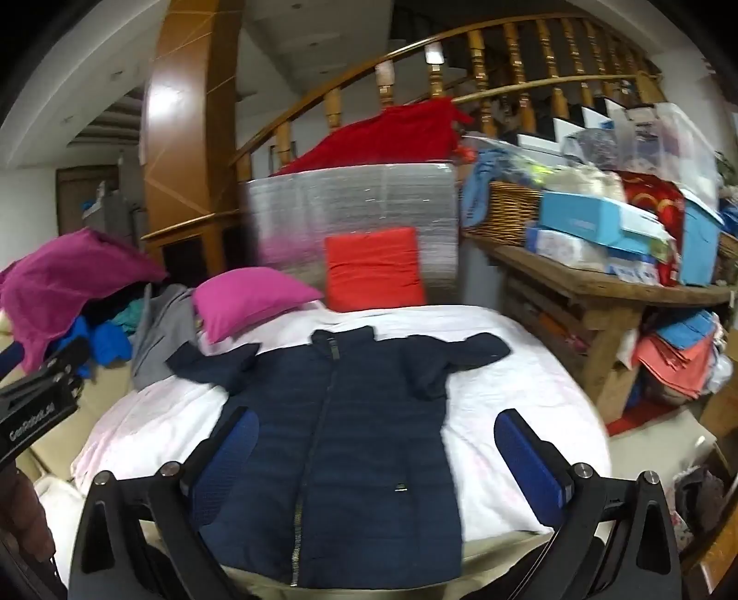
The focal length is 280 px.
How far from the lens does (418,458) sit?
420 millimetres

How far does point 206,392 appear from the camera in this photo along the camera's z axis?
0.627m

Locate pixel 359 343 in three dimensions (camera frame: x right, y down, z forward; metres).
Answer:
(-0.039, 0.051, 0.750)

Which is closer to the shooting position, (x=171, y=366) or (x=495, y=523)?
(x=495, y=523)

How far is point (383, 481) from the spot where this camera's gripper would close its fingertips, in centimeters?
33.0

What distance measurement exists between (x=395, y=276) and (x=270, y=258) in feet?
2.023

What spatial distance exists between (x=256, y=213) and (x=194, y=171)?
1.237 ft

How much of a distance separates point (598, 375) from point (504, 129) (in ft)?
4.383

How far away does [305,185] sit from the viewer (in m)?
1.130

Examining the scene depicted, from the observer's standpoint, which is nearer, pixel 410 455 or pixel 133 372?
pixel 410 455

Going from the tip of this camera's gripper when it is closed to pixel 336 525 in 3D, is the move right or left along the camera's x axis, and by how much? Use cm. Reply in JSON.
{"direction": "left", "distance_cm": 5.4}

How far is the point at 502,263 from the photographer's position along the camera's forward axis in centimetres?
125.7

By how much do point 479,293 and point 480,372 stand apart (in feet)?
2.726

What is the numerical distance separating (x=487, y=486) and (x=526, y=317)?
994 mm

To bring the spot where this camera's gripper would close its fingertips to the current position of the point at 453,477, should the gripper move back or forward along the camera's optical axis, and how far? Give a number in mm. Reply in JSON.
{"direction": "forward", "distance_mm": 256}

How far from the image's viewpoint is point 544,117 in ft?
3.430

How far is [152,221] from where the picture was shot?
0.959 m

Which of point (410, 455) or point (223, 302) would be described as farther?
point (223, 302)

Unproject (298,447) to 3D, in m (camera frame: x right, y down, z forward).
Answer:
(-0.134, 0.218, 0.458)

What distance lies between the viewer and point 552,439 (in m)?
0.429

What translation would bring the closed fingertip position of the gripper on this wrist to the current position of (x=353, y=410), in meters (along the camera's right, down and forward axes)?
(-0.043, 0.132, 0.411)

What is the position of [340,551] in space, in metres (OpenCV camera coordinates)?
(-0.047, 0.314, 0.299)

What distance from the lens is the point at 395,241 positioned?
1.195 m

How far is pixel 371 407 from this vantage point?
54.5 cm

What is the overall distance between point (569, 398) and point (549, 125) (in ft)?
4.703

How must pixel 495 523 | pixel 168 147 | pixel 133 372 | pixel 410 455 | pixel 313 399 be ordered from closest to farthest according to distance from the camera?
pixel 495 523 → pixel 410 455 → pixel 313 399 → pixel 133 372 → pixel 168 147

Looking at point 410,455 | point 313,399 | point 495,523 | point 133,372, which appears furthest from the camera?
point 133,372
